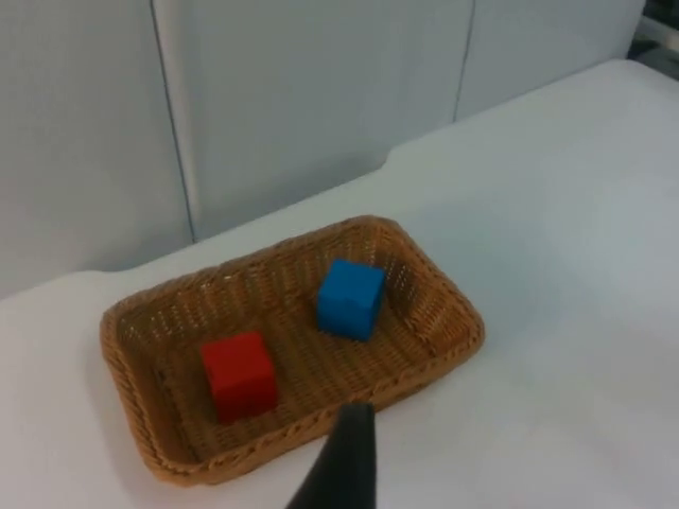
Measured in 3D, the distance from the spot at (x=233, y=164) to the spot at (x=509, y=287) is 12.8 inches.
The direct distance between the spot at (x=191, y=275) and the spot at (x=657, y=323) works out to 17.8 inches.
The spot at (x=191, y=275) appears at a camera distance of 23.1 inches.
